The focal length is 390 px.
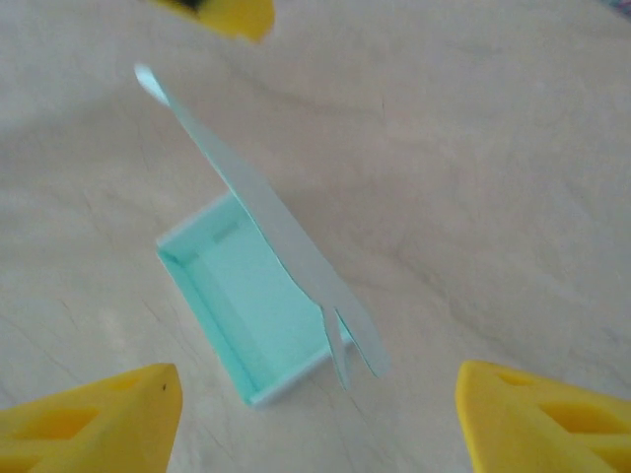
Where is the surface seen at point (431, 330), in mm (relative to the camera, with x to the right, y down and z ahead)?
(96, 74, 307)

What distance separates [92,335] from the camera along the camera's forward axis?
0.34 meters

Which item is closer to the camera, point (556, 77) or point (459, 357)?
point (459, 357)

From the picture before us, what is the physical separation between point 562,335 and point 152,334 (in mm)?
331

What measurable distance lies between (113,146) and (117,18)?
19.2 cm

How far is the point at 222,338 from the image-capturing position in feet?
1.04

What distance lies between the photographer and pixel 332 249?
33.9 centimetres

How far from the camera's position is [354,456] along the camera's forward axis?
11.07 inches

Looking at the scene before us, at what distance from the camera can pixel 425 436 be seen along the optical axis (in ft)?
0.92

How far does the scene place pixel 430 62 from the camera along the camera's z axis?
39.9 centimetres

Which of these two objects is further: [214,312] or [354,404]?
[214,312]

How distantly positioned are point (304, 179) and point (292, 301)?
0.381 ft

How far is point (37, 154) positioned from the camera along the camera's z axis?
414mm

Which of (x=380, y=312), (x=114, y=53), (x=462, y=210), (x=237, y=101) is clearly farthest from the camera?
(x=114, y=53)

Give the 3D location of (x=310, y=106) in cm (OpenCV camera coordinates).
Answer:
(-0.1, -13.4, 39.6)

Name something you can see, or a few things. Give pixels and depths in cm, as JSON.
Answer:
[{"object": "box", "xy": [246, 305], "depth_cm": 32.8}]

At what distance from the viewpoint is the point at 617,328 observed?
292 mm

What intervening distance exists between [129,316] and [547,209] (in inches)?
14.75
